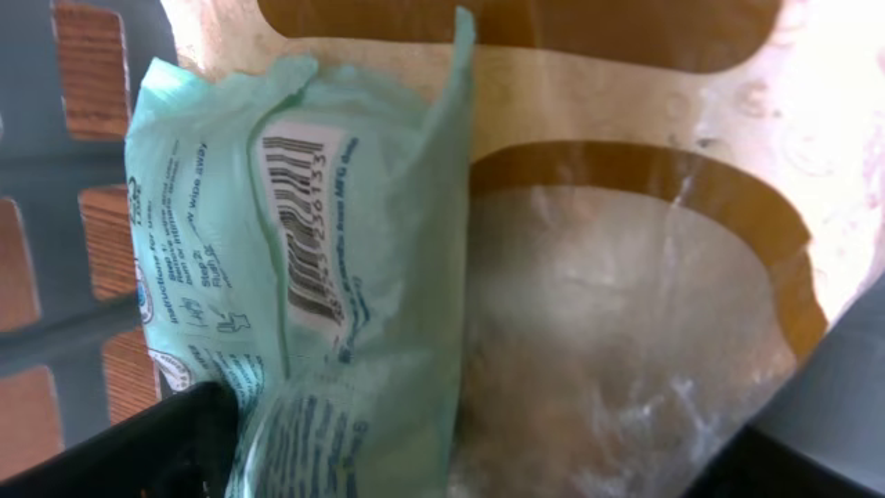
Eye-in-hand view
How far is it from the fingertips to the teal packet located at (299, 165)?
approximately 6.2 cm
